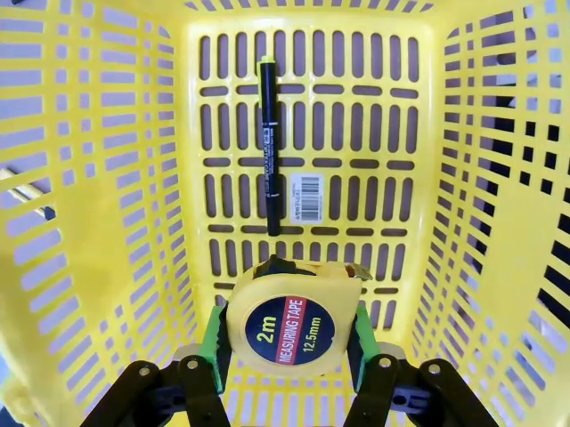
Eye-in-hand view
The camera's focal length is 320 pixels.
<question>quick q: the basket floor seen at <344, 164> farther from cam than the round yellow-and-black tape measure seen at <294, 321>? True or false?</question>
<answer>true</answer>
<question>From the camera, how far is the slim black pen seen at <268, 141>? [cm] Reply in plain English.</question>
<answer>Looks like 21.8 cm.</answer>
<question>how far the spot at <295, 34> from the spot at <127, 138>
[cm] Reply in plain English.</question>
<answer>Somewhere around 13.6 cm.</answer>
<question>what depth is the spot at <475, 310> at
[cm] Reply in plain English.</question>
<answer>Somewhere near 16.7 cm.</answer>
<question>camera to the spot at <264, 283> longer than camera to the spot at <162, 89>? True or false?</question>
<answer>false</answer>
